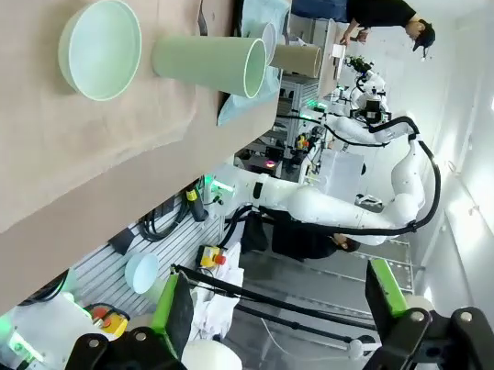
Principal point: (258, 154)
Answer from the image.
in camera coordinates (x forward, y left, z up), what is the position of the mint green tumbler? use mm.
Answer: (442, 42, 123)
